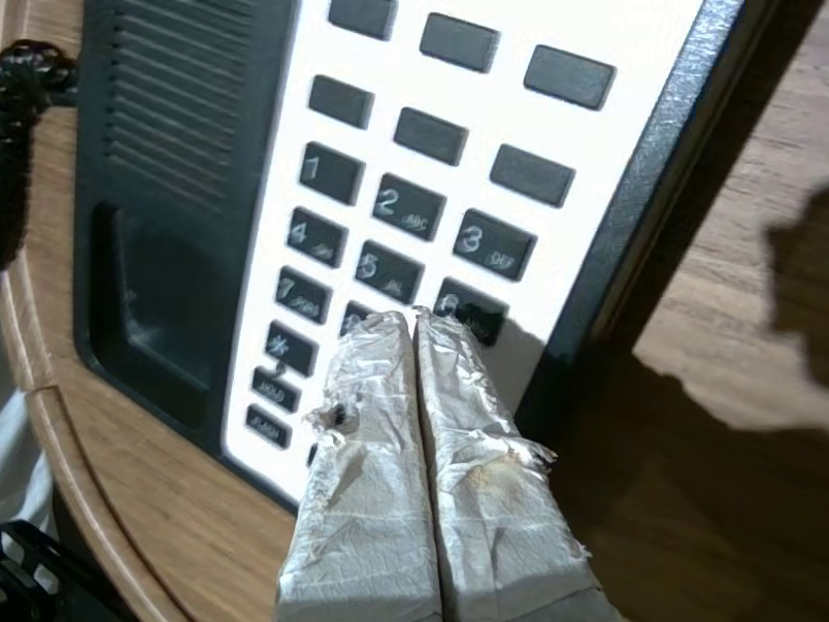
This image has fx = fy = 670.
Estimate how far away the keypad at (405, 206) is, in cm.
14.0
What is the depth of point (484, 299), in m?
0.130
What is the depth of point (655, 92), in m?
0.101
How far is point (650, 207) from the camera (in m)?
0.109
